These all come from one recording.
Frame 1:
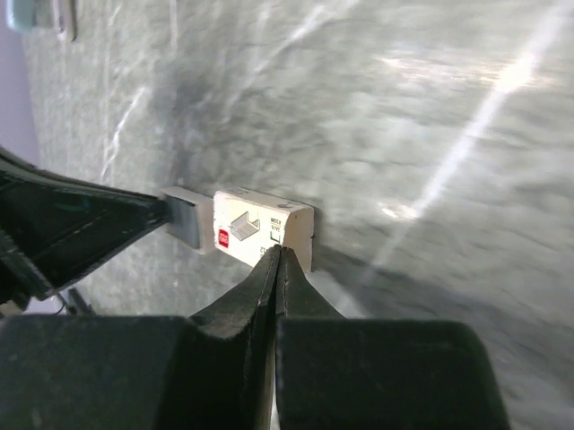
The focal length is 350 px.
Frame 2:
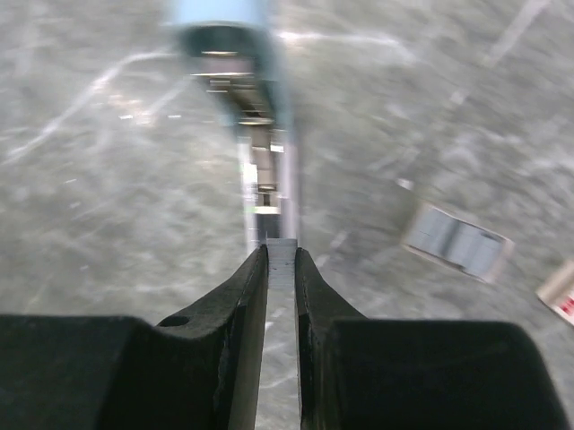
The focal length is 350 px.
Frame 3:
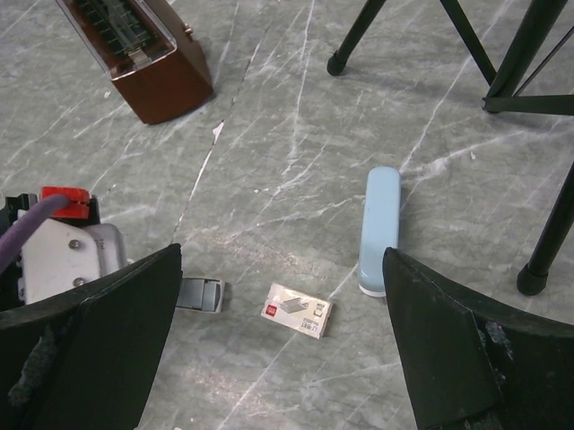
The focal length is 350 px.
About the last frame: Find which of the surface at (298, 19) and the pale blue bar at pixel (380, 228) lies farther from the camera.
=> the surface at (298, 19)
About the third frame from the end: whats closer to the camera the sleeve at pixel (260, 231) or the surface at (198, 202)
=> the sleeve at pixel (260, 231)
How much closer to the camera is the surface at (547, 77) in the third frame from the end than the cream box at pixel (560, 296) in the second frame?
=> 12.6 centimeters
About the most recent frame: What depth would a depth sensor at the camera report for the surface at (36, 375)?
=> 6.7 centimeters
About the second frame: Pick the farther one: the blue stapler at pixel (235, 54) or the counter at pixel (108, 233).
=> the counter
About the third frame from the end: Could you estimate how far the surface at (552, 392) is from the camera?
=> 9.8 centimeters
